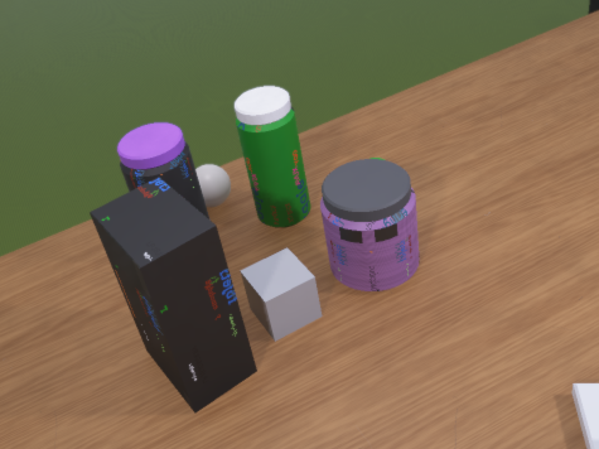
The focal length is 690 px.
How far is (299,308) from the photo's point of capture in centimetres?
61.9

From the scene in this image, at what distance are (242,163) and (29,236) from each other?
5.301ft

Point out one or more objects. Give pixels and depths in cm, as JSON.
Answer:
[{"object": "box", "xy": [177, 289], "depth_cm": 50.3}, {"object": "ball", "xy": [213, 184], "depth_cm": 76.6}, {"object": "jar", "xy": [370, 225], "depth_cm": 60.2}]

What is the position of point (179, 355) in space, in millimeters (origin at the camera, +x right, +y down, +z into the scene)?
(-93, 101, 534)

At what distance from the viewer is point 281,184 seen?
2.322ft

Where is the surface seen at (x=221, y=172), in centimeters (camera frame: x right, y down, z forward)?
(-8.9, -6.0, 77.7)

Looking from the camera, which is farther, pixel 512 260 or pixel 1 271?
pixel 1 271

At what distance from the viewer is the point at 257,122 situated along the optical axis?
2.177 feet

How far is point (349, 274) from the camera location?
2.112 feet

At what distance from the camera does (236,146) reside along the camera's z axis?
2492 millimetres

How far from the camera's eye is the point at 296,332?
2.067ft

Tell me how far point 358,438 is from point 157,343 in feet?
0.58

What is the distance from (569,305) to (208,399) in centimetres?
31.9

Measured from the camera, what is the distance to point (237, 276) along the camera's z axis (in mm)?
699

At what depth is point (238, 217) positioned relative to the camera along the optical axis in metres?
0.78

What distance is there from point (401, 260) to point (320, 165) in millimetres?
235

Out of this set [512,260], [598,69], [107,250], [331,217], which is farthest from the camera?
[598,69]
